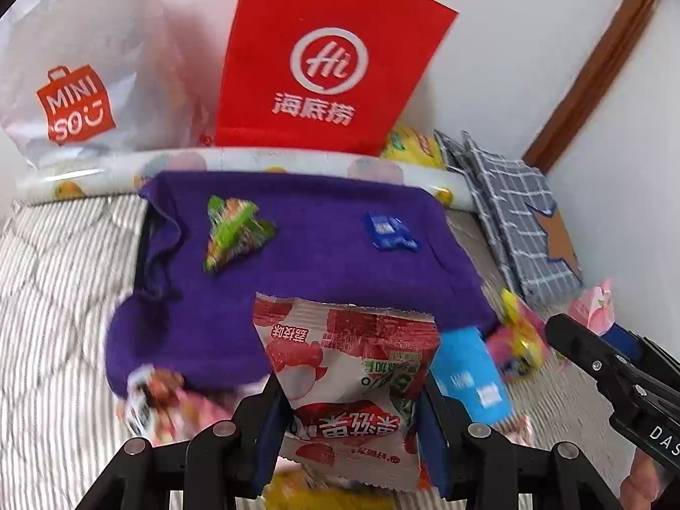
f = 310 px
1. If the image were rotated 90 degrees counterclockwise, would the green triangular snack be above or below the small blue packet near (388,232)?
below
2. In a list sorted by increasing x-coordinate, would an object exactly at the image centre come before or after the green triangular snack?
after
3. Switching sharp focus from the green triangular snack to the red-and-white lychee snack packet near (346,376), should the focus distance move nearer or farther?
nearer
